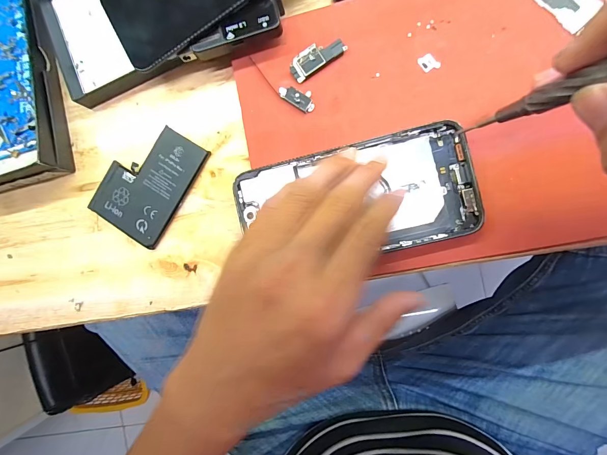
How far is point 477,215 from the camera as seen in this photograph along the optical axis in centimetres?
20.5

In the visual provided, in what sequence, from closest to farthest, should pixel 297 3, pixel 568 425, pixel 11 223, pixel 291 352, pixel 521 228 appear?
pixel 291 352 < pixel 521 228 < pixel 297 3 < pixel 11 223 < pixel 568 425

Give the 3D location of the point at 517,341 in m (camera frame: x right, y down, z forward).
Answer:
(0.244, 0.130, 0.355)

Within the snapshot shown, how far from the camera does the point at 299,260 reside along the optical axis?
14.1 centimetres

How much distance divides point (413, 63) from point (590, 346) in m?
0.340

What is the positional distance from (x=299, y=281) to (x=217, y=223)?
0.130 meters

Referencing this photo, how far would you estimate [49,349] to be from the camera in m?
0.730

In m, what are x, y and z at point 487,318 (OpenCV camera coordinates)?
(0.229, 0.114, 0.386)

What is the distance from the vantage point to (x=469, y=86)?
208mm

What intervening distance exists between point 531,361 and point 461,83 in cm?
31.6

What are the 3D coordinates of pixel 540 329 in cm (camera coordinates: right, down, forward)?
(26.5, 11.4, 34.8)

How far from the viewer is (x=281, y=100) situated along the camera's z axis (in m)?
0.226

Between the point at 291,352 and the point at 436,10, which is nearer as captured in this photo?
the point at 291,352

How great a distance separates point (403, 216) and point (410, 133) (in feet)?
0.186

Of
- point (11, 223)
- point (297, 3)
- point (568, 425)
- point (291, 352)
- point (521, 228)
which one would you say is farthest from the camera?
point (568, 425)

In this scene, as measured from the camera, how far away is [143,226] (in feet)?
0.804

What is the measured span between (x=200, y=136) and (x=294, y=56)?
92mm

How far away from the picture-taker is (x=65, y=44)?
0.248 metres

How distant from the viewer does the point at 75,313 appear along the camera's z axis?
0.840 feet

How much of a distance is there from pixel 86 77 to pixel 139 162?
3.30 inches

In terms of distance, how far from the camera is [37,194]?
0.851 feet

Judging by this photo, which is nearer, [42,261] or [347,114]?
[347,114]

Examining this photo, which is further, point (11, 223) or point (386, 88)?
point (11, 223)
